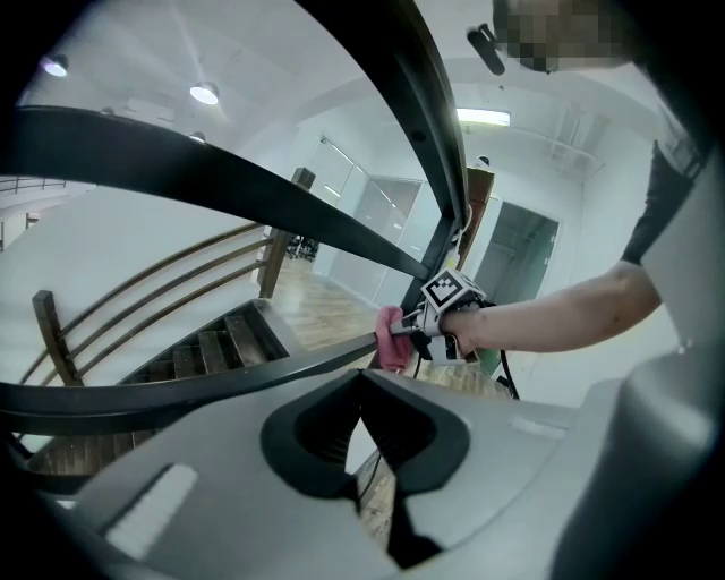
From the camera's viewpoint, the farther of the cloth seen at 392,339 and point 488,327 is the cloth seen at 392,339.
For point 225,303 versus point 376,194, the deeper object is point 376,194.
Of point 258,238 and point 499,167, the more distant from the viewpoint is point 499,167.
